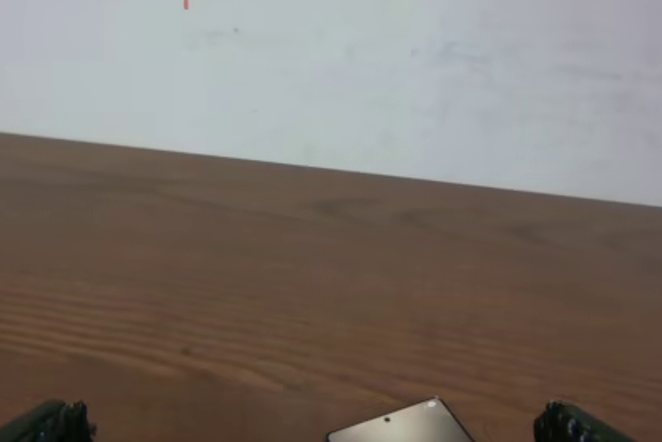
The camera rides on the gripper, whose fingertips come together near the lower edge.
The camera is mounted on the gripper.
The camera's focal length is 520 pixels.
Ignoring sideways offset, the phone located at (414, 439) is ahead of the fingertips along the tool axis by 0.137 metres.
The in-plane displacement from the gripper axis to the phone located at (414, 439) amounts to 0.056 metres to the right and 0.146 metres down.
